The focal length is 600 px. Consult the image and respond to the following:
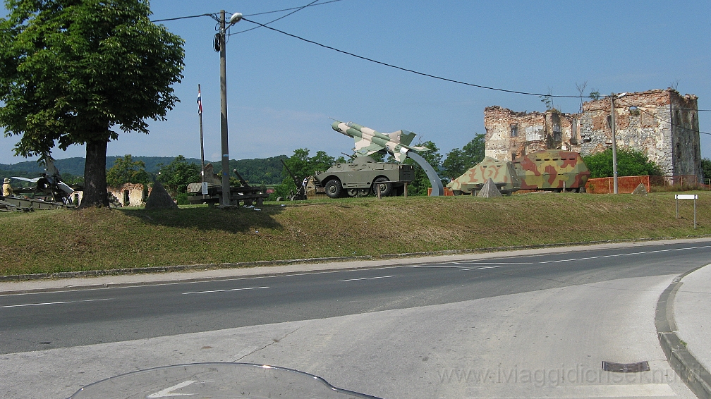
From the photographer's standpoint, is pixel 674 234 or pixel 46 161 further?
pixel 674 234

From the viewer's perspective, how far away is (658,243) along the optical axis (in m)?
27.5

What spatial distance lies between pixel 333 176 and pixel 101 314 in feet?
70.5

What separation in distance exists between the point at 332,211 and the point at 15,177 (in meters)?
16.9

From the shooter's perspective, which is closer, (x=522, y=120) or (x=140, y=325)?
(x=140, y=325)

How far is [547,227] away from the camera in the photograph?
27874mm

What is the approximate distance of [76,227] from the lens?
59.3 ft

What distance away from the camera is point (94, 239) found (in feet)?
57.7

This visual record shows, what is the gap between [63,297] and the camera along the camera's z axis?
12421 mm

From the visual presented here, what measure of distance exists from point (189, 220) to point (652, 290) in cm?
1413

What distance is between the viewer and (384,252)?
69.6 feet

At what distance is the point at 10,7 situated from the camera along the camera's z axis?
18.6 metres

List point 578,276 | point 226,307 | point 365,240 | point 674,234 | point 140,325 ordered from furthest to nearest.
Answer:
point 674,234
point 365,240
point 578,276
point 226,307
point 140,325

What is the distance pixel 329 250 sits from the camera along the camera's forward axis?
20483 mm

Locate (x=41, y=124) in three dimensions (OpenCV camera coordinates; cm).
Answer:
(-908, -217, 1738)

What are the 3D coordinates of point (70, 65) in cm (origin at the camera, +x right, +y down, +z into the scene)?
(-801, -378, 1689)

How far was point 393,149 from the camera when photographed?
3174 centimetres

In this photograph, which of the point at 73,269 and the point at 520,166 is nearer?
the point at 73,269

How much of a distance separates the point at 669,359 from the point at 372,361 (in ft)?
10.6

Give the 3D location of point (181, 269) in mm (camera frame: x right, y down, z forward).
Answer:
(-4948, 1997, 17077)

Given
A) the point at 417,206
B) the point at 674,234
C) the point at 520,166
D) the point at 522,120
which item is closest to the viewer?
the point at 417,206

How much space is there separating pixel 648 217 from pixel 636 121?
26.2 meters

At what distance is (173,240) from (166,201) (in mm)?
3776
